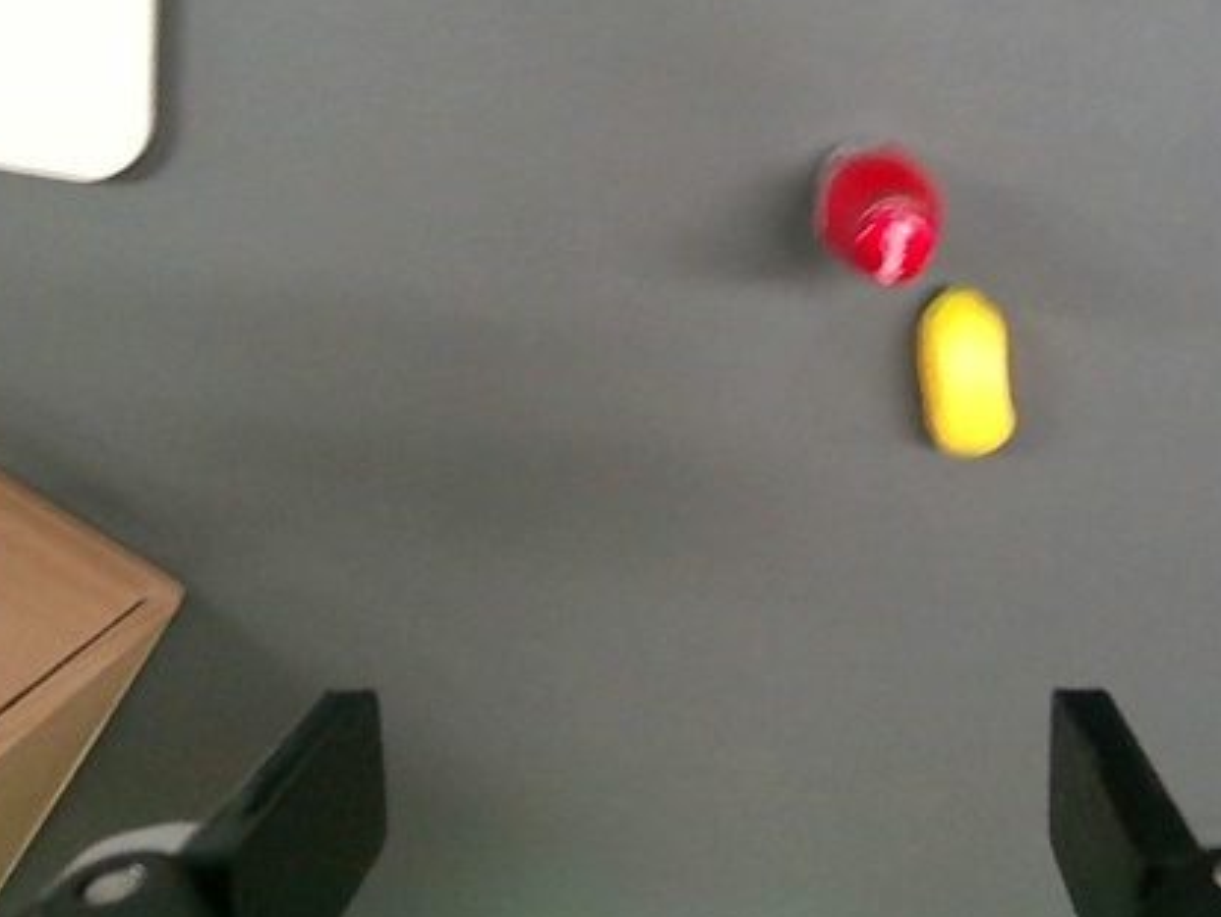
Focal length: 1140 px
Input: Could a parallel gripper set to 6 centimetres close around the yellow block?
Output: Yes.
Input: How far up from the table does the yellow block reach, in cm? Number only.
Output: 4.5
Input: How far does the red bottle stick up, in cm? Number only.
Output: 17.4
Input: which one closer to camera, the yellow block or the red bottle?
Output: red bottle
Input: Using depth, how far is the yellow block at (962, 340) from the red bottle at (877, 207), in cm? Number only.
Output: 15.4
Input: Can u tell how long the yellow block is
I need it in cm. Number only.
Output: 8.4
